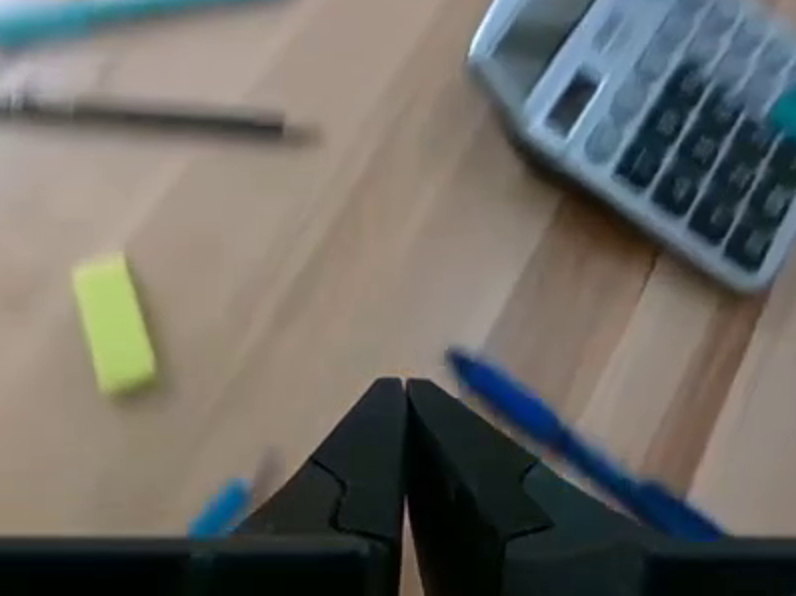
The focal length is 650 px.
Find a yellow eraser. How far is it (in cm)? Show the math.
Pixel: (115, 325)
Edges: (82, 333), (143, 316)
Size in the image = sqrt((143 - 82)^2 + (333 - 316)^2) = 63 px
Actual size: about 2.2 cm
Depth = focal length * actual size / size in the image = 650 * 2.2 / 63 = 22.7 cm
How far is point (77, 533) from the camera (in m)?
0.209
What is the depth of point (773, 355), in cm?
24.3
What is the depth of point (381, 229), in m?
0.251
